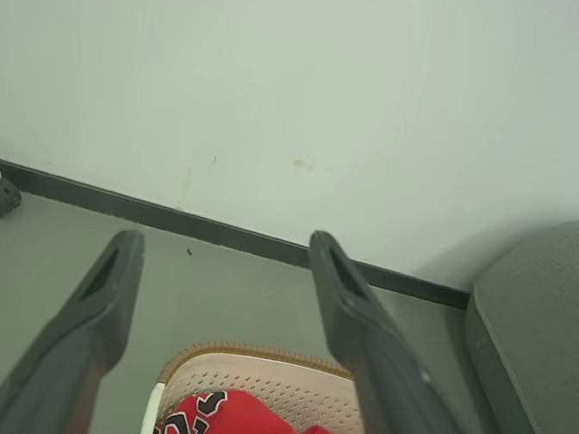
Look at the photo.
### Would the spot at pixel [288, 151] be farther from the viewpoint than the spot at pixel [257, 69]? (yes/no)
Yes

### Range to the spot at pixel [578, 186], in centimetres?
69.8

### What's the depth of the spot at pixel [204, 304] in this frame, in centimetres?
63.0

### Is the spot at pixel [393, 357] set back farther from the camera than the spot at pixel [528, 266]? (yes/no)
No

